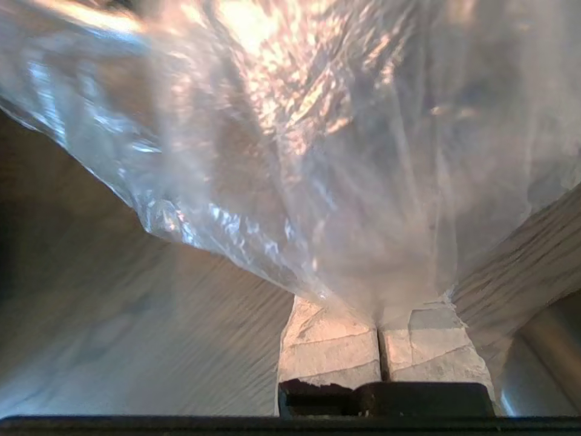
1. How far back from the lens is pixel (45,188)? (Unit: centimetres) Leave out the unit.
48
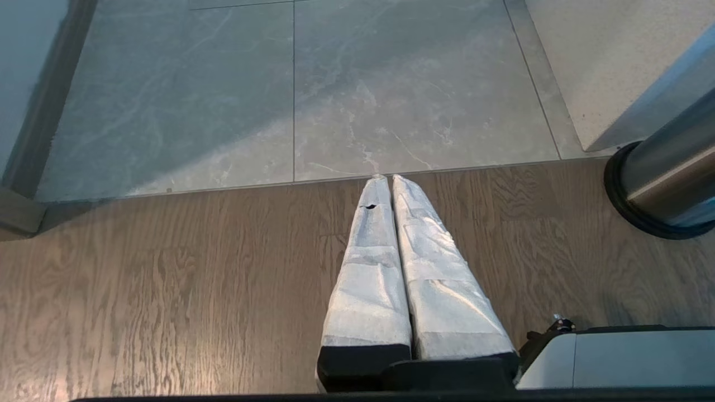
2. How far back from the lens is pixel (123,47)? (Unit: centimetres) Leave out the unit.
103
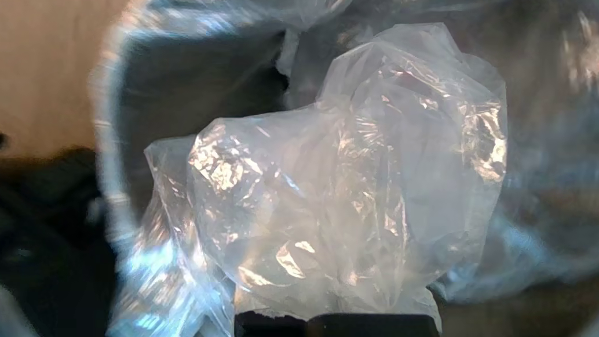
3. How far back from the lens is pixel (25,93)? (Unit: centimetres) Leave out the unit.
60
